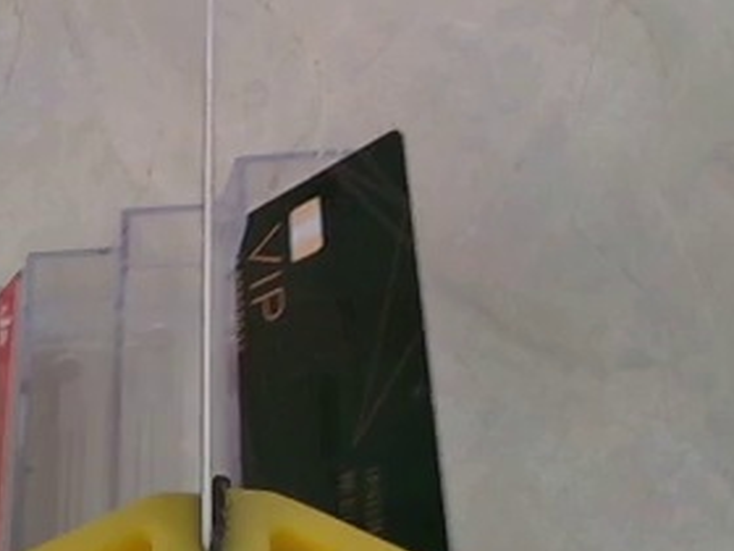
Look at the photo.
Question: If I'm looking through this camera, how far away is the surface at [266, 442] in cm?
Answer: 18.8

Question: For this image, determine the depth of the surface at [418, 282]. [cm]
Answer: 17.4

Question: Say which is more distant from the camera: the surface at [601, 491] or the surface at [436, 449].
Answer: surface at [601, 491]

Question: Is the surface at [567, 229] more than 70 cm from where the picture was taken?
Answer: No.

Question: what is distance of the surface at [273, 355] to the camera
[cm]
Answer: 19.2

Question: what depth is the surface at [64, 184] at
[cm]
Answer: 29.5

Question: What is the Euclidean distance between the surface at [436, 449] and the surface at [567, 229] in cm?
Answer: 15.3

